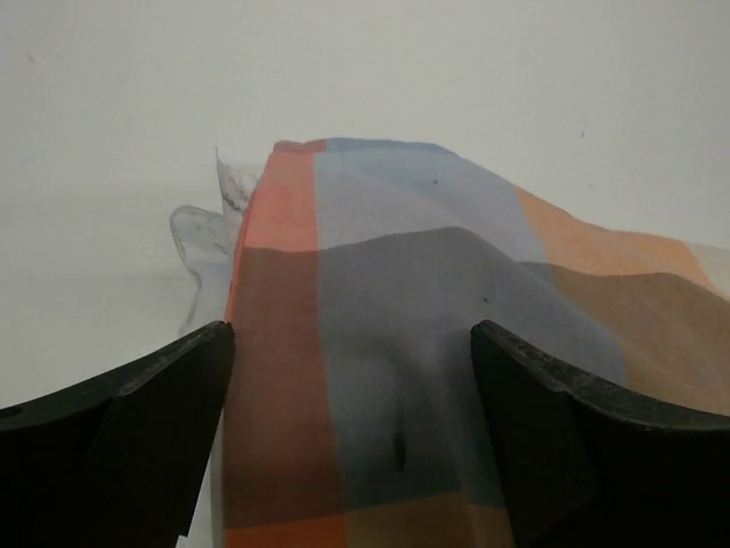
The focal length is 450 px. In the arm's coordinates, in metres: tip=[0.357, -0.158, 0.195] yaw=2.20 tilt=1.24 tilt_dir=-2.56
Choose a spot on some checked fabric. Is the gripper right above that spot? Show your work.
Checked fabric: at (387, 319)
Going straight down, the gripper lands at: (349, 333)
Gap right in the picture ≈ 0.013 m
Gap up in the picture ≈ 0.006 m
Picture right, in the arm's axes = (cos(yaw), sin(yaw)) = (cos(2.20), sin(2.20)) = (-0.589, 0.808)
Picture up, in the arm's axes = (-sin(yaw), cos(yaw)) = (-0.808, -0.589)
Move = gap right × picture right + gap up × picture up = 0.013 × (-0.589, 0.808) + 0.006 × (-0.808, -0.589) = (-0.013, 0.007) m
New position = tip + move = (0.357, -0.158) + (-0.013, 0.007) = (0.344, -0.151) m
Length of the move = √((-0.013)² + 0.007²) = 0.015 m
Lined up (within 0.02 m)? 0.015 < 0.02, so yes
